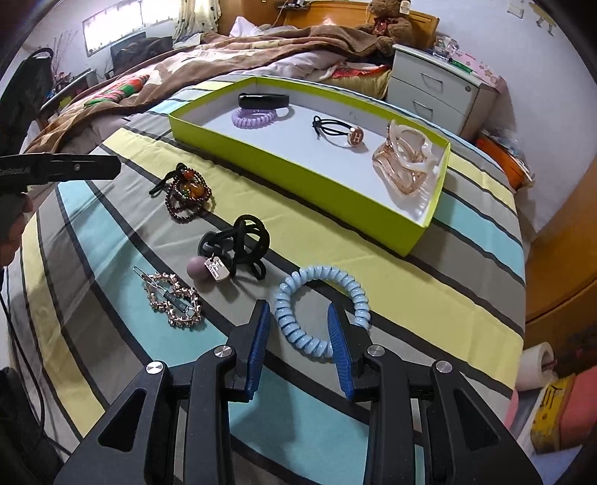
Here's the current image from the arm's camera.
### Can you estimate how far point [422, 290] is from point [228, 232] (cm)?
12.8 cm.

### Depth to point [422, 290], please. I need it in cm.
13.3 cm.

### Let me know whether point [287, 59] is farther from the camera than 20 cm. Answer yes or no.
Yes.

